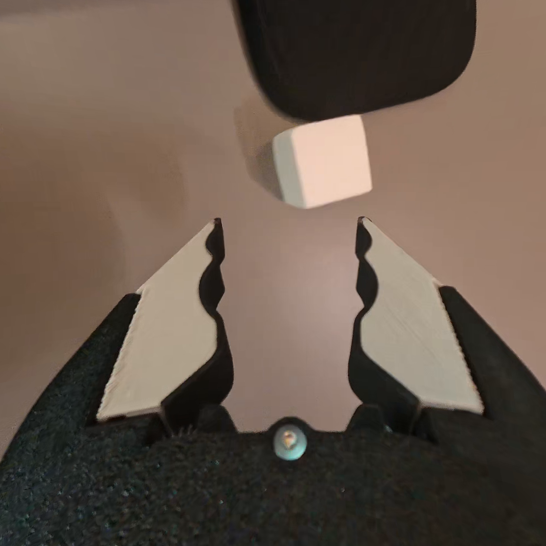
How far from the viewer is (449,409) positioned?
0.061 metres

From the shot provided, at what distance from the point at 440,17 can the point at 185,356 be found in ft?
0.939

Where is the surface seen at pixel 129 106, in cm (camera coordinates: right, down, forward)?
(-9.0, -10.6, 18.7)

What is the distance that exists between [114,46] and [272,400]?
28.6 cm

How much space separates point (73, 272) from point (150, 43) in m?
0.153

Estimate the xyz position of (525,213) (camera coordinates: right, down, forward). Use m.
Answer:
(0.273, -0.064, 0.297)

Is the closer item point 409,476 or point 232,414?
point 409,476

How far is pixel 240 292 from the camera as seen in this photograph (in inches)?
9.49

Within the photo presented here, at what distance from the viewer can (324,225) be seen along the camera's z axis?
0.243 m

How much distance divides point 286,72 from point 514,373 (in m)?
0.206

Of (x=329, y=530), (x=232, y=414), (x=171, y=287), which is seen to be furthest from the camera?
(x=232, y=414)

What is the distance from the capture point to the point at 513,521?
43mm

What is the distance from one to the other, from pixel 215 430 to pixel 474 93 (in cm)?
32.8

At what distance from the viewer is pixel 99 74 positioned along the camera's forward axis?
179mm

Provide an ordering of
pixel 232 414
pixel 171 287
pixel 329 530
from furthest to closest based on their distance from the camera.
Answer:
pixel 232 414
pixel 171 287
pixel 329 530

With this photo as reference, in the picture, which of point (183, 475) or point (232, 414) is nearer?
point (183, 475)

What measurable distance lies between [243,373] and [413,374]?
0.694 feet

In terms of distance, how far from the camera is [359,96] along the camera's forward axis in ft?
0.680

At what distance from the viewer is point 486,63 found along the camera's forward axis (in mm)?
239

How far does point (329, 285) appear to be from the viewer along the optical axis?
0.260 m

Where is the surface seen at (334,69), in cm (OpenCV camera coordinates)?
(4.4, -14.4, 19.6)

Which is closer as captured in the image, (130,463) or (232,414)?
(130,463)

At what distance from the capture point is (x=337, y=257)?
0.836ft
